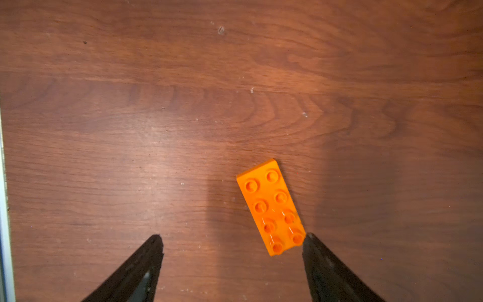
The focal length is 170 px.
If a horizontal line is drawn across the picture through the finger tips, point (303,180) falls above it.
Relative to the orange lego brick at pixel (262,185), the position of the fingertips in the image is lower.
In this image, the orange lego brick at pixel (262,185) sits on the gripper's right.
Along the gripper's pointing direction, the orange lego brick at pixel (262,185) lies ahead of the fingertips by 3.8 cm.
